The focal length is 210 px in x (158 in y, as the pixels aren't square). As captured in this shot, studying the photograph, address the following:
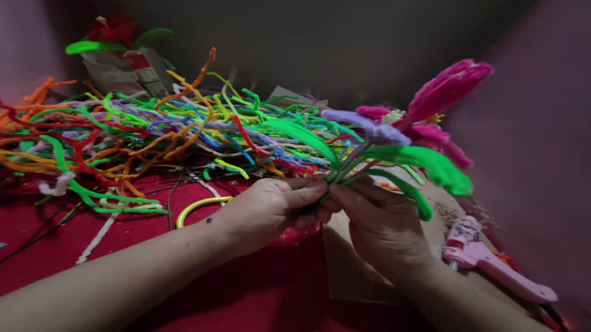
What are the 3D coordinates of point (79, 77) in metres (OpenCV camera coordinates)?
(-0.419, -0.230, 0.383)

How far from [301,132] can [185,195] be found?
0.644ft

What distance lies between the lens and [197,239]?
152mm

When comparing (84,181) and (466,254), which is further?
(466,254)

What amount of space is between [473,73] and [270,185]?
0.17 meters

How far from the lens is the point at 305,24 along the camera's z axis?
626 mm

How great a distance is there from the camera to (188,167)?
311mm

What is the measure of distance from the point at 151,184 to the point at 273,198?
0.683 ft

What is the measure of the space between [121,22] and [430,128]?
549 mm

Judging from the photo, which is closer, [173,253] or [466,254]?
[173,253]

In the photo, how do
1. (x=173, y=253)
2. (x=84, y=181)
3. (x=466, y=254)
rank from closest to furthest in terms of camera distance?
(x=173, y=253) < (x=84, y=181) < (x=466, y=254)

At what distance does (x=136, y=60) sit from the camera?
0.38m

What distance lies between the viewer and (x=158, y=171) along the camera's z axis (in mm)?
299

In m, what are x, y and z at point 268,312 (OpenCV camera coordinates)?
(-0.025, 0.178, 0.192)

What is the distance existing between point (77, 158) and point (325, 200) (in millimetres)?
277

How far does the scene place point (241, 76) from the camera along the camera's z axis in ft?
1.64

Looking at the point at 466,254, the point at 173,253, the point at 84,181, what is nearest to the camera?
the point at 173,253

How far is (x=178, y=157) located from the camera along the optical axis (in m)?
0.33

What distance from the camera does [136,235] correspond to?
0.22m

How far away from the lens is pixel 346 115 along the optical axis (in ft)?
0.50

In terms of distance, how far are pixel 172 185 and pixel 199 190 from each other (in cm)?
3.6

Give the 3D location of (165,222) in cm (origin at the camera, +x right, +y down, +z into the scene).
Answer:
(-15.4, 8.9, 23.9)
